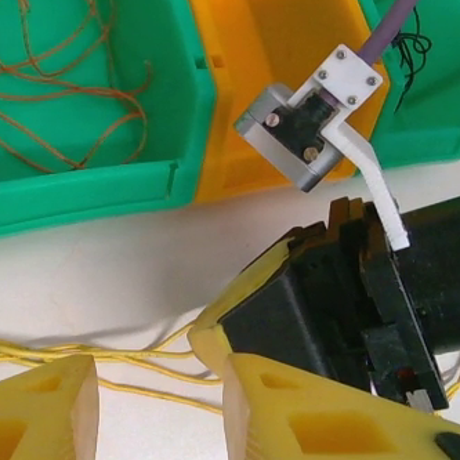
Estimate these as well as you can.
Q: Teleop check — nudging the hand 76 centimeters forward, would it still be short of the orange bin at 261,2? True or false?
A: False.
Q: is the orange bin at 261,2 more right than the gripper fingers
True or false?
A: True.
